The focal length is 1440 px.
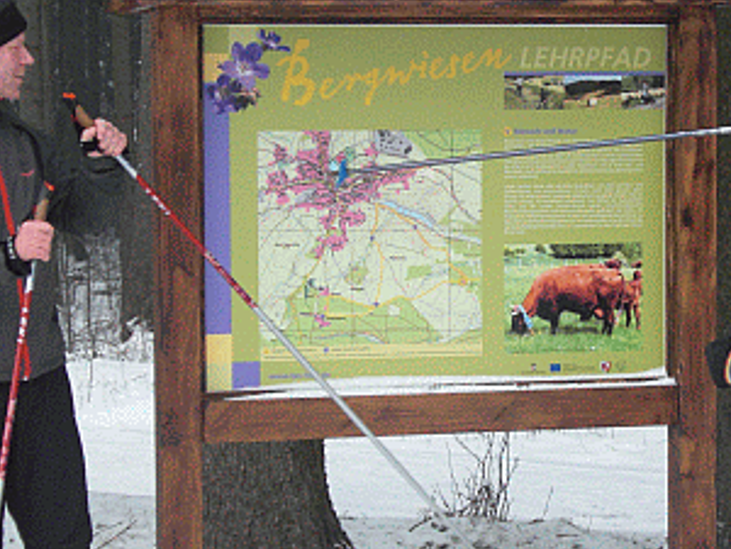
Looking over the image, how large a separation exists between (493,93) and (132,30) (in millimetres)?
17301

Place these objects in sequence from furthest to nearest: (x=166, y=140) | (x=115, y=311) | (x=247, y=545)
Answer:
(x=115, y=311)
(x=247, y=545)
(x=166, y=140)

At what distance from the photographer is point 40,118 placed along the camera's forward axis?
43.6ft

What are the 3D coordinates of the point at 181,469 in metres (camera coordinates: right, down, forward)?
(-0.52, 0.55, 4.13)

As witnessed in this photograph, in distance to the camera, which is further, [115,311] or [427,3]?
[115,311]

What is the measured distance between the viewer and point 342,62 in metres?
4.20

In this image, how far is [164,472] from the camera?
411cm

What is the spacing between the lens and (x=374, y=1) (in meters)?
3.97

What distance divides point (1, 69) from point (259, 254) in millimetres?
869

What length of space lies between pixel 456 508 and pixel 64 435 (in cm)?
401

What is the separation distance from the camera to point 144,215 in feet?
61.0

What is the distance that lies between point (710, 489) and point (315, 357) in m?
1.28

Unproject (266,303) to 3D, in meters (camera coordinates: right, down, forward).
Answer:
(-0.29, 0.09, 4.23)

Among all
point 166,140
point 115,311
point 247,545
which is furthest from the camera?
point 115,311

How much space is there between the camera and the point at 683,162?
14.0ft

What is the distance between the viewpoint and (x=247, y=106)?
13.6 feet

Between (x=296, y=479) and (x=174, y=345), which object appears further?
(x=296, y=479)

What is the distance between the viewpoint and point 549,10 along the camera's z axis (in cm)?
414

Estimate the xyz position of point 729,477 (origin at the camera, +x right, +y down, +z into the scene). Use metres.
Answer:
(1.62, 0.90, 6.27)

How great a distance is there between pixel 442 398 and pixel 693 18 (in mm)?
1359

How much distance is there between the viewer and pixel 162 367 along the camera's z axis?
13.5 ft

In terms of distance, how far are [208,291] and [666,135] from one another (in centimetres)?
141

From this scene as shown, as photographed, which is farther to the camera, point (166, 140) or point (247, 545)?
point (247, 545)
